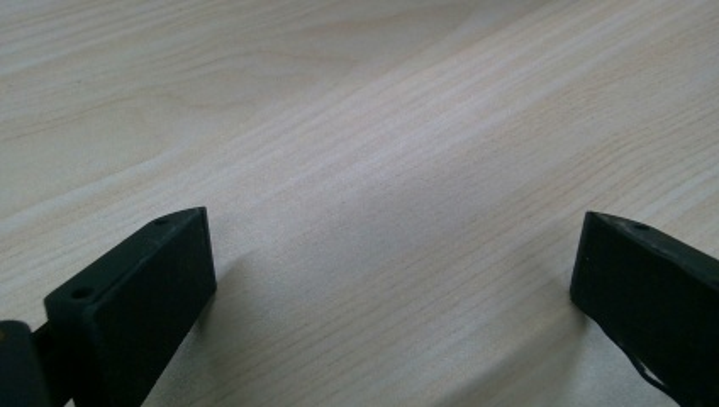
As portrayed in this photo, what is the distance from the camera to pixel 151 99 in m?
0.128

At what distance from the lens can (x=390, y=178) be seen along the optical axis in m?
0.114

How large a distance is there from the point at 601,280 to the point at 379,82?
92mm

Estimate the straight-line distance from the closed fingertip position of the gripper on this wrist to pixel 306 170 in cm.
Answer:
3.2

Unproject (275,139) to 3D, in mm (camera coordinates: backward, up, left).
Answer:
(-120, 21, 28)

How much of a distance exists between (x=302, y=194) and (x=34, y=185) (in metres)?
0.083

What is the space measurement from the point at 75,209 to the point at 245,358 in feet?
0.229

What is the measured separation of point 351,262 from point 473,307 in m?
0.035

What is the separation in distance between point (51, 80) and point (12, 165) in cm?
3.6

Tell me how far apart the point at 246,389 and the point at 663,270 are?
0.091 metres

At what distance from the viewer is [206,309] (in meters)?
0.097

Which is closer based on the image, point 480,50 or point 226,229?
point 226,229

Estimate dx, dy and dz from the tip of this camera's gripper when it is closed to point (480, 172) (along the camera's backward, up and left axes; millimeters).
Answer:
(-2, 17, -28)

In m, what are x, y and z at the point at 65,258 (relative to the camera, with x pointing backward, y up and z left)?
(-0.103, -0.015, 0.083)

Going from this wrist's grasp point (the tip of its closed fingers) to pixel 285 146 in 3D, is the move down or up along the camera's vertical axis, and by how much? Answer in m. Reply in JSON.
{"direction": "up", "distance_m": 0.026}

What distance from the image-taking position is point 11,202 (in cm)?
11.0

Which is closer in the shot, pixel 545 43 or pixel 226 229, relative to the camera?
pixel 226 229

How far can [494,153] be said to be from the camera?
119 mm

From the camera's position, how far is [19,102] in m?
0.127

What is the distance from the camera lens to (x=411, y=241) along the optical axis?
0.105 meters

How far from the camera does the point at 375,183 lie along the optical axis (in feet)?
0.372

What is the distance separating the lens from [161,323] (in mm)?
68

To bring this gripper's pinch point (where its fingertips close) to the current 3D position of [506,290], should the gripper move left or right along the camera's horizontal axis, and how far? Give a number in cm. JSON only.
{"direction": "right", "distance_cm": 3.0}

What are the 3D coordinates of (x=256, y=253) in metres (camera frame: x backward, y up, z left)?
(-0.104, -0.014, 0.029)

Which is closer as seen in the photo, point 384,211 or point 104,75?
point 384,211
